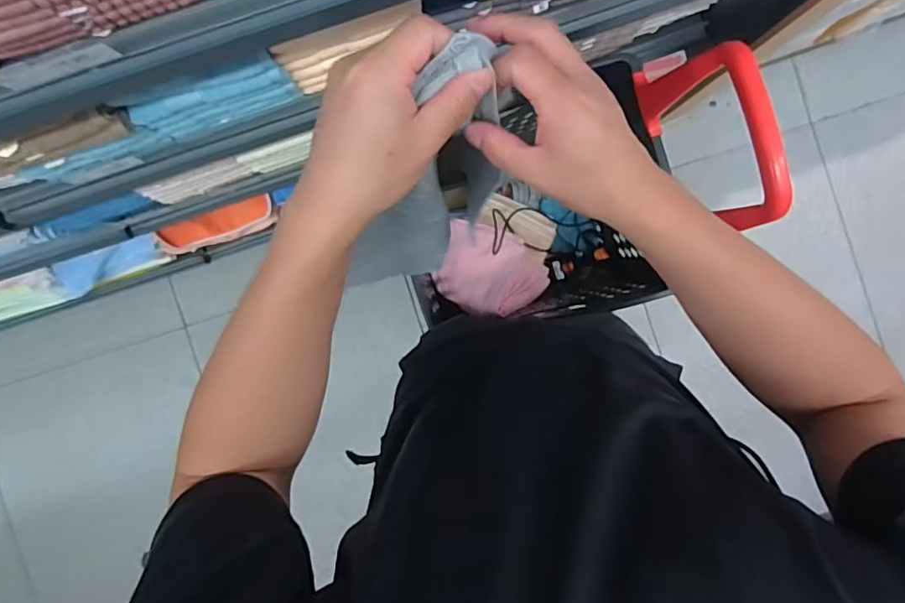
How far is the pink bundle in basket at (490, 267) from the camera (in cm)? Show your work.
Edge pixels: (447, 251), (547, 287)
Actual span ~ 22.5 cm
Span in pixels = sqrt((547 - 447)**2 + (287 - 251)**2) = 106 px
Focal length ~ 530 px
Depth = focal length * actual span / span in pixels = 530 * 22.5 / 106 = 112.5 cm
